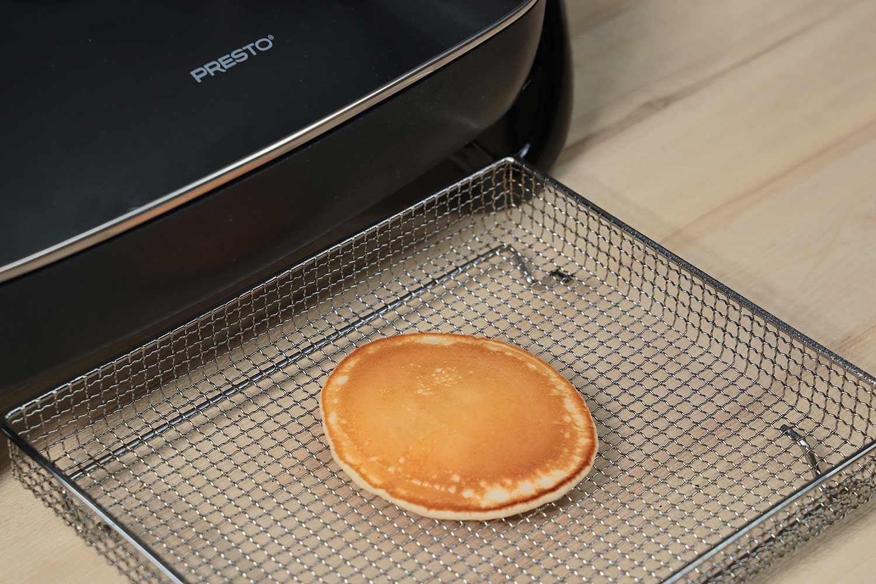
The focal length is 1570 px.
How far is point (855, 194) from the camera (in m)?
0.774
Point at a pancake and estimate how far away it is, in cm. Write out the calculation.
Position in the image: (456, 426)
Edge pixels: (320, 402), (595, 449)
Size in the image = sqrt((595 - 320)**2 + (449 - 402)**2) = 279 px
Real size ~ 11.0 cm
Distance from the camera = focal length * real size / size in the image = 1570 * 11.0 / 279 = 61.9 cm
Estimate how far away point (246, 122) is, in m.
0.608
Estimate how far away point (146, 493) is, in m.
0.621
